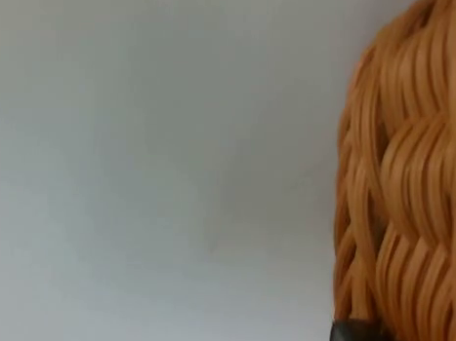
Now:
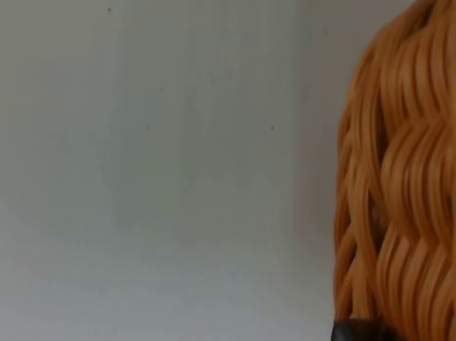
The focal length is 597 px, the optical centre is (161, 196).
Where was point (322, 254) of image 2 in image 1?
out of view
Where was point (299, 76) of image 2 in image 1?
out of view
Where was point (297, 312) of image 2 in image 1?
out of view
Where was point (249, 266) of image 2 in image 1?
out of view
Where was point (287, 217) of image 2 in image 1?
out of view
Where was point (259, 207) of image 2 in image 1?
out of view
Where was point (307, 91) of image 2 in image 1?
out of view
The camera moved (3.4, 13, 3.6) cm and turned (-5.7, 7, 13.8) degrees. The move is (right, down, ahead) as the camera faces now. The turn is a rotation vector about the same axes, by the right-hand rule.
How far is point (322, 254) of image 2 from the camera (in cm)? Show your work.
Same point in image 1: out of view, so can't triangulate
Depth: about 29.7 cm
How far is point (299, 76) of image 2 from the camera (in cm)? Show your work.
Same point in image 1: out of view, so can't triangulate
Depth: about 28.0 cm
